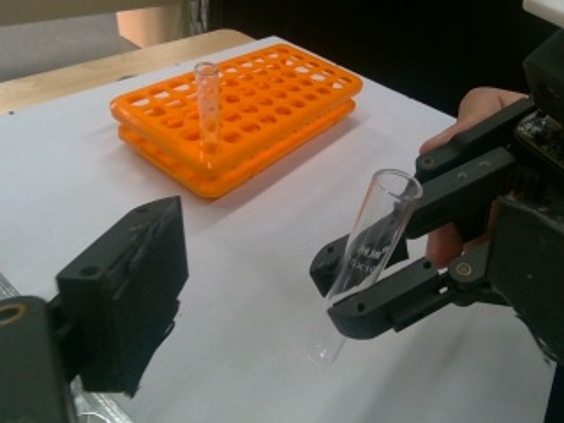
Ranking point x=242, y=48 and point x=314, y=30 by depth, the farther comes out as point x=314, y=30.
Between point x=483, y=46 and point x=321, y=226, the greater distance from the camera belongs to point x=483, y=46.
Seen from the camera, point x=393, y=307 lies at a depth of 12.9 centimeters.
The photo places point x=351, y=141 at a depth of 42.2 centimeters.
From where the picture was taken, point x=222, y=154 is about 29.6 centimeters away.
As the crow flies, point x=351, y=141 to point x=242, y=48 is 25.7 centimeters.
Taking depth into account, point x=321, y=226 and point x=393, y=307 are 19.4 centimeters apart.
